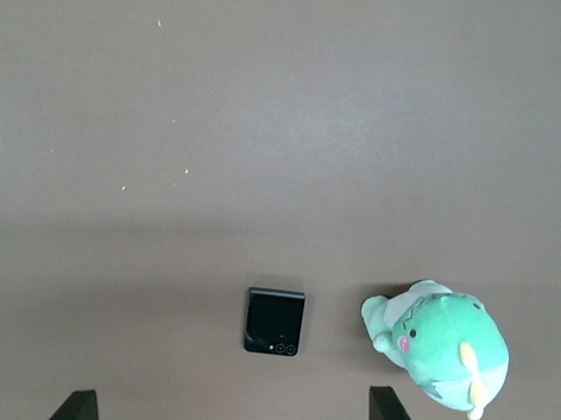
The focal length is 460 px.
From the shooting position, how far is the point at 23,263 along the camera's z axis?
57.3 cm

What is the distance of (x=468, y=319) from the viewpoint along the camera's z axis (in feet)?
1.413

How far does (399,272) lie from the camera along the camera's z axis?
1.955ft

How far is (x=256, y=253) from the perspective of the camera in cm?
58.6

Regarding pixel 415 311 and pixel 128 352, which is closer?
pixel 415 311

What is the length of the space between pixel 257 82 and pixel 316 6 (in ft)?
0.372

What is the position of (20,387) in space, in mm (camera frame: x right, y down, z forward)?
(-347, 237, 589)

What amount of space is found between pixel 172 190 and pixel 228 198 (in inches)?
2.78

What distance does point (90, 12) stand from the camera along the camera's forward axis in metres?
0.547

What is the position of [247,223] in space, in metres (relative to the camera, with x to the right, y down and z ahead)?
(-0.041, 0.018, 0.581)

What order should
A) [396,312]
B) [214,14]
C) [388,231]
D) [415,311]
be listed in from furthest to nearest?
[388,231] → [214,14] → [396,312] → [415,311]

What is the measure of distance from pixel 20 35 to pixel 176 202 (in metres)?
0.272

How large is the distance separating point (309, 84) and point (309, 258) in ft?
0.706

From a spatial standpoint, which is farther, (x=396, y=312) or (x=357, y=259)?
(x=357, y=259)

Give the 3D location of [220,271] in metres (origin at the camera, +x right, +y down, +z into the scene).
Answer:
(-0.077, 0.079, 0.586)

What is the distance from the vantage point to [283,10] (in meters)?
0.557

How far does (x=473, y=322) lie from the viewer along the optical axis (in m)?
0.430

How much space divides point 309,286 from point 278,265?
0.049 meters

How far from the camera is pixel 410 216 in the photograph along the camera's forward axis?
58.9 cm

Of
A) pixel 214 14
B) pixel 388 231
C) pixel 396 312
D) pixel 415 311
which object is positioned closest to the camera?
pixel 415 311

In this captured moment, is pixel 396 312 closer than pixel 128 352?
Yes

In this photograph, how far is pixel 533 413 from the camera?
2.048ft

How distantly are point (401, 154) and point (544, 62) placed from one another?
0.206 m
